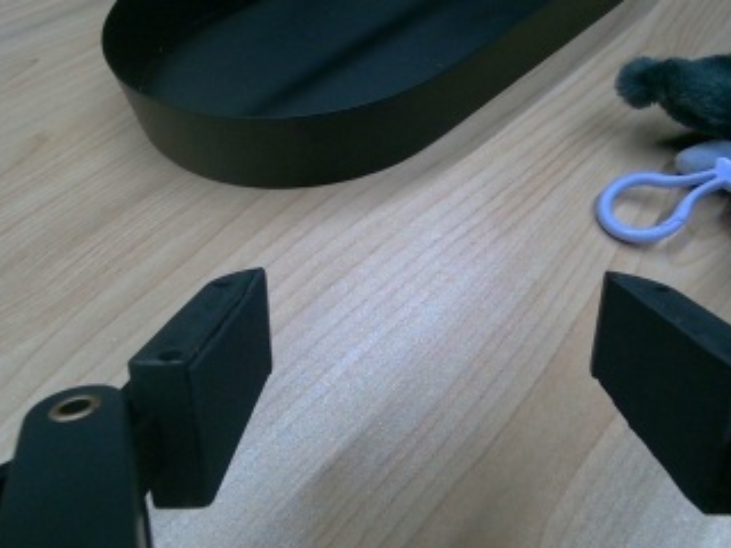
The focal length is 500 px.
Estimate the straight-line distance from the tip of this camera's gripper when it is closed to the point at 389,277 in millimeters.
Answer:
43

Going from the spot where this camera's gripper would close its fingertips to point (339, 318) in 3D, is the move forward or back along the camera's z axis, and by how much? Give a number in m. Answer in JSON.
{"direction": "forward", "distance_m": 0.034}

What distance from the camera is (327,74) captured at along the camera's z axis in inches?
8.61

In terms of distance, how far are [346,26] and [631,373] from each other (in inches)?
8.55

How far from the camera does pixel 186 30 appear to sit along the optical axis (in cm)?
24.2

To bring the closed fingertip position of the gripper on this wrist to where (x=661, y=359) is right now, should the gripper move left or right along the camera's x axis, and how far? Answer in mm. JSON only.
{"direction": "right", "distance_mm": 33}

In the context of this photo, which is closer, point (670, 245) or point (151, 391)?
point (151, 391)

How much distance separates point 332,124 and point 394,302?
0.203ft

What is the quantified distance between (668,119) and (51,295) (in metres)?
0.230

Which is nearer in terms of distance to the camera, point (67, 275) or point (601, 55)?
point (67, 275)

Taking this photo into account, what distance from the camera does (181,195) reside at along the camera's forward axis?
7.16 inches

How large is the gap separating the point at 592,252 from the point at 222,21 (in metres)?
0.210

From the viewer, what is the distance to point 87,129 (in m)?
0.208

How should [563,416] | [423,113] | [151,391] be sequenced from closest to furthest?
[151,391], [563,416], [423,113]

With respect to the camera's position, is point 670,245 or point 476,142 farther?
point 476,142

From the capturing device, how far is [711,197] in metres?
0.164

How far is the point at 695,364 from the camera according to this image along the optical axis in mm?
69

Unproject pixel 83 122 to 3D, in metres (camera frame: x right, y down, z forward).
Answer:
(-0.118, -0.064, 0.211)

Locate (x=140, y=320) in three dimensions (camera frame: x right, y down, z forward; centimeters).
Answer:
(-6.8, 1.4, 15.2)

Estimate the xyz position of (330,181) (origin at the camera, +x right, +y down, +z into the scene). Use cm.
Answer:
(-1.3, -3.3, 18.0)

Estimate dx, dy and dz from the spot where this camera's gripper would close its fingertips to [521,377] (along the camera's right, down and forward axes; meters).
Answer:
(0.028, 0.020, 0.019)

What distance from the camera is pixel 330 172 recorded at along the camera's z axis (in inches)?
6.96

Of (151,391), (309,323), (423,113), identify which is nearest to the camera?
(151,391)

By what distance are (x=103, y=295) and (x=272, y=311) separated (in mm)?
55

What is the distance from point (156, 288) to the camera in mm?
158

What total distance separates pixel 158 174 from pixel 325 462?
12.7 cm

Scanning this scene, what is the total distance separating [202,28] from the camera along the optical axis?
24.6cm
